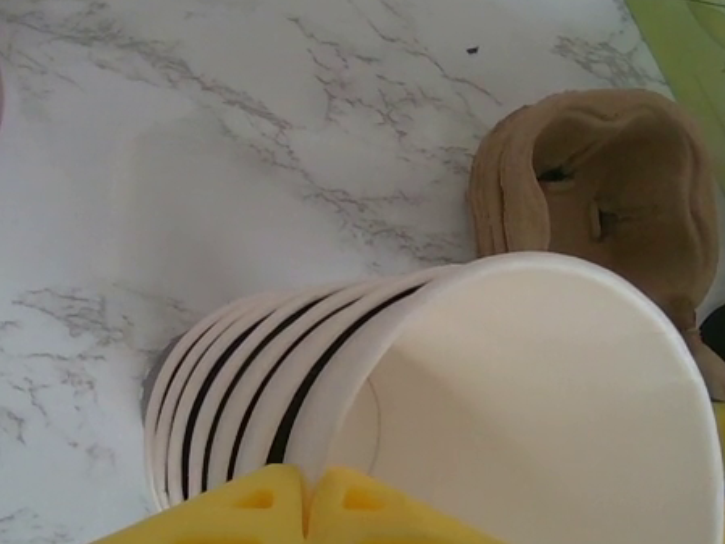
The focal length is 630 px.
The distance of point <289, 0> from the top cup @ <546, 454> is about 25 cm.
A straight line from point <410, 144> to point <467, 343> would be 20 cm long.
In this image, the depth of point <230, 488> is roughly 8 cm.
Checking the top cup @ <546, 454> against point <410, 144>, the one with less depth is the top cup @ <546, 454>.
